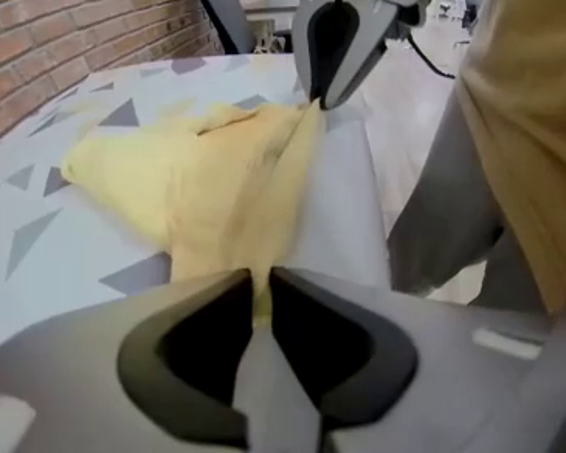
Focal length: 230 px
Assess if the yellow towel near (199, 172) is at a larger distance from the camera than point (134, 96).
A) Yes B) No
B

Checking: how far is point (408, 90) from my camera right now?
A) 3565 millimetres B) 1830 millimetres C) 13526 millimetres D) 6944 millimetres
B

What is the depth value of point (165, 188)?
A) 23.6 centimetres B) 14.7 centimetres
B

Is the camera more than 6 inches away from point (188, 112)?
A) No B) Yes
B

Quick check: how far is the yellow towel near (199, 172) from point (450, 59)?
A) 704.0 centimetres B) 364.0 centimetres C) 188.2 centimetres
B

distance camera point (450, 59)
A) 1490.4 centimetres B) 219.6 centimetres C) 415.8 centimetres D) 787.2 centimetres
B

